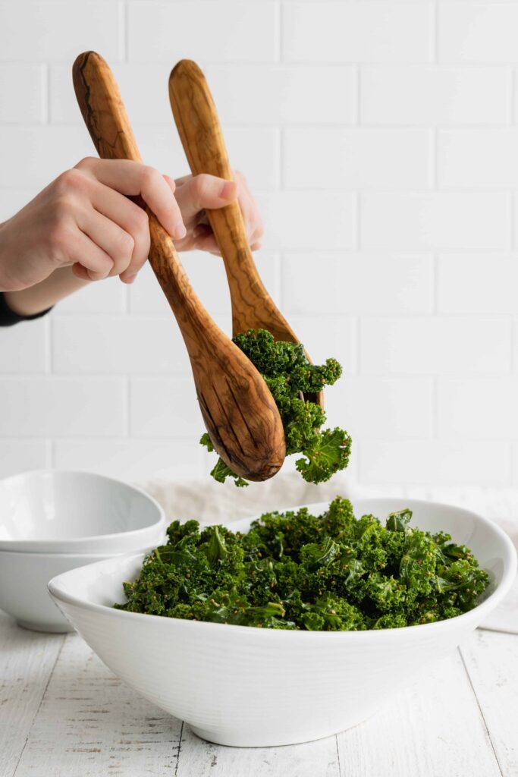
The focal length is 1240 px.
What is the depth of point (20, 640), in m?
0.937
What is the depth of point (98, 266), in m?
0.840
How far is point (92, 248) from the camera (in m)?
0.835
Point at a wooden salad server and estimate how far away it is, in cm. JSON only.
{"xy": [203, 341], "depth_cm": 78.9}
